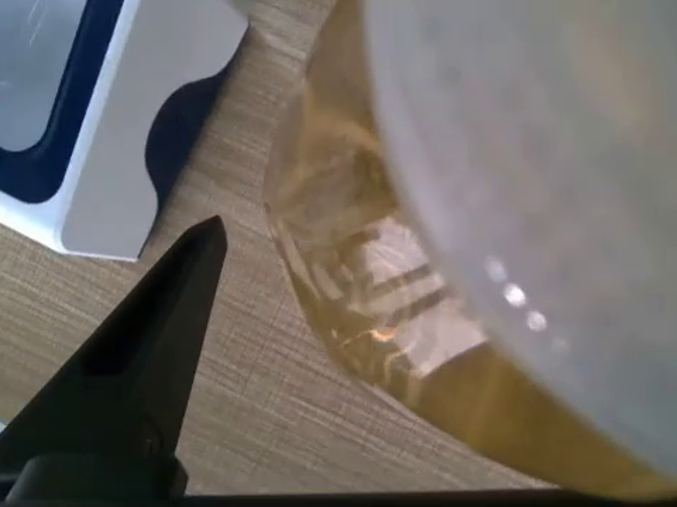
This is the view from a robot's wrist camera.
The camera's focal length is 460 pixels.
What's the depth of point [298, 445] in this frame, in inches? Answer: 6.2 inches
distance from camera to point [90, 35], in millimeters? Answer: 128 millimeters
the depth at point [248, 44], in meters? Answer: 0.163 meters
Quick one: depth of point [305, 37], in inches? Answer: 6.4 inches
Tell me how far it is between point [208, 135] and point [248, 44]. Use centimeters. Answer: 3.5 centimeters
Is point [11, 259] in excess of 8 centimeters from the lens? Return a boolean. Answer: true
